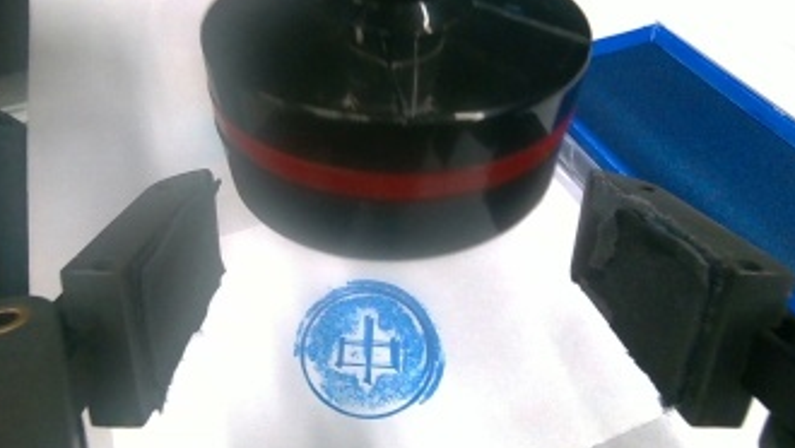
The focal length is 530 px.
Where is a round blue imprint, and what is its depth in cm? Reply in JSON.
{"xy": [369, 348], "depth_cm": 15.6}
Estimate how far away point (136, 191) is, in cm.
19.4
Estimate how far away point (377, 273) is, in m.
0.173
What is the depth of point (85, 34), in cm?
25.8
